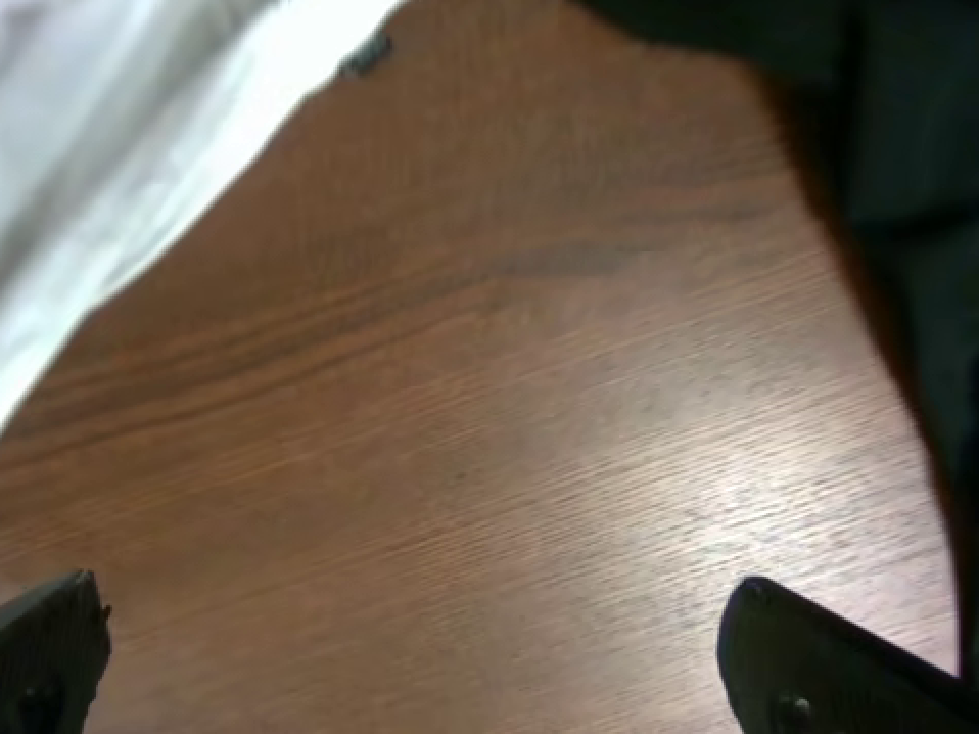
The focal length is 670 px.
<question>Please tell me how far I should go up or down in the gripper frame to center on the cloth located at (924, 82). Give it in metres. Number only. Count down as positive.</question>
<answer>-0.067</answer>
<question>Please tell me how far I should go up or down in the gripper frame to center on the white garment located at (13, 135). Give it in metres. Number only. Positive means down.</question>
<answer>-0.050</answer>
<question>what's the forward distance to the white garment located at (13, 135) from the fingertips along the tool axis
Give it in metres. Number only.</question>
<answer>0.153</answer>
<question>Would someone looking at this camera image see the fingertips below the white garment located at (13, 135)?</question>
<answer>yes</answer>
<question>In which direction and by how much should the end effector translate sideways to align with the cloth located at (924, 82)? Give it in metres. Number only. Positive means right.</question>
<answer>0.159</answer>
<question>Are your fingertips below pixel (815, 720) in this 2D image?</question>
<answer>no</answer>
